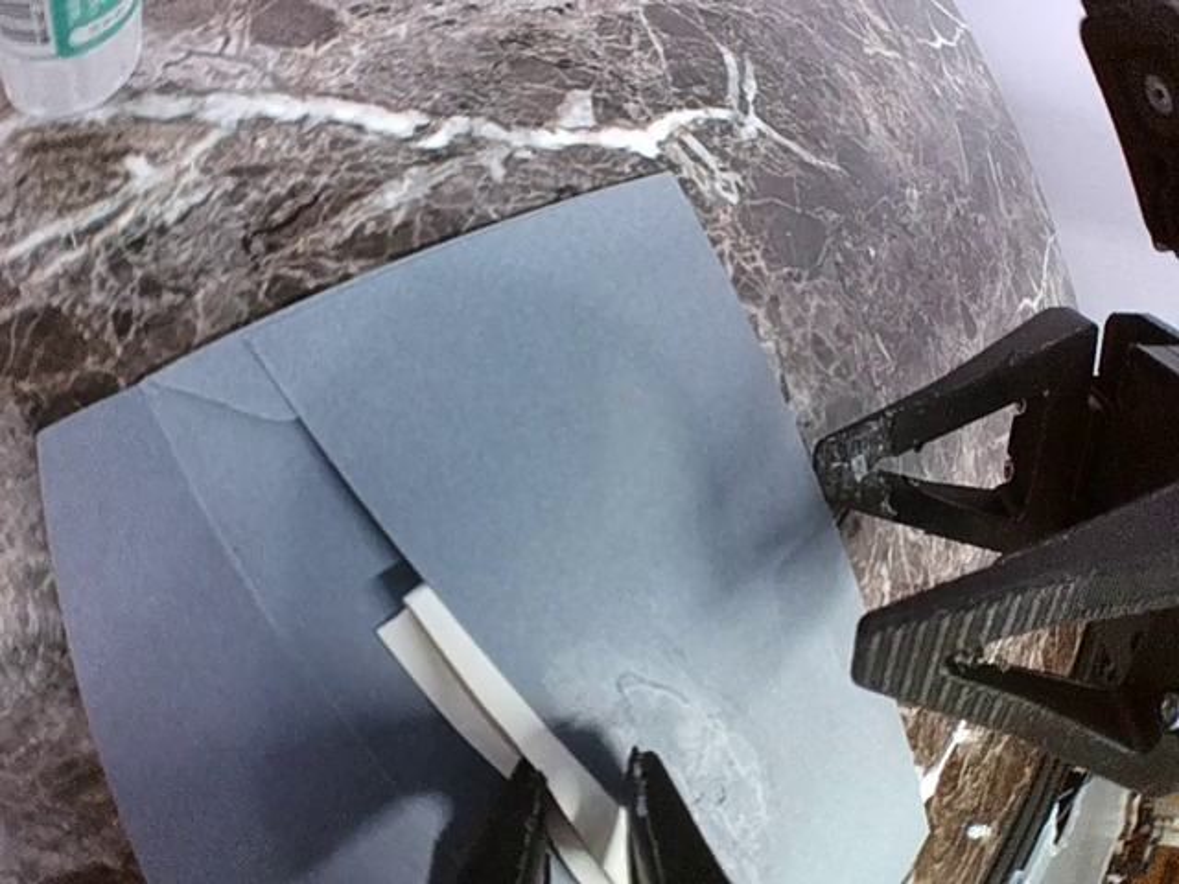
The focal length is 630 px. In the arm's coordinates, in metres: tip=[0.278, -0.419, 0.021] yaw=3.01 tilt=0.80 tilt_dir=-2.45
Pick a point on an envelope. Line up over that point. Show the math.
Envelope: at (535, 422)
Where the gripper would land: (589, 780)
Error right in the image ≈ -0.007 m
Error up in the image ≈ 0.059 m
Image right, in the arm's axes = (cos(yaw), sin(yaw)) = (cos(3.01), sin(3.01)) = (-0.991, 0.131)
Image up, in the arm's axes = (-sin(yaw), cos(yaw)) = (-0.131, -0.991)
Move = error right × image right + error up × image up = -0.007 × (-0.991, 0.131) + 0.059 × (-0.131, -0.991) = (-0.001, -0.059) m
New position = tip + move = (0.278, -0.419) + (-0.001, -0.059) = (0.277, -0.478) m
Length of the move = √((-0.001)² + (-0.059)²) = 0.059 m
Already lined up (within 0.02 m)? 0.059 ≥ 0.02, so no
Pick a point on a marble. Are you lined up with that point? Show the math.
Marble: at (288, 146)
Where the gripper would land: (589, 780)
Error right in the image ≈ -0.049 m
Error up in the image ≈ 0.099 m
Image right, in the arm's axes = (cos(yaw), sin(yaw)) = (cos(3.01), sin(3.01)) = (-0.991, 0.131)
Image up, in the arm's axes = (-sin(yaw), cos(yaw)) = (-0.131, -0.991)
Move = error right × image right + error up × image up = -0.049 × (-0.991, 0.131) + 0.099 × (-0.131, -0.991) = (0.036, -0.105) m
New position = tip + move = (0.278, -0.419) + (0.036, -0.105) = (0.314, -0.524) m
Length of the move = √(0.036² + (-0.105)²) = 0.111 m
Lined up (within 0.02 m)? 0.111 ≥ 0.02, so no
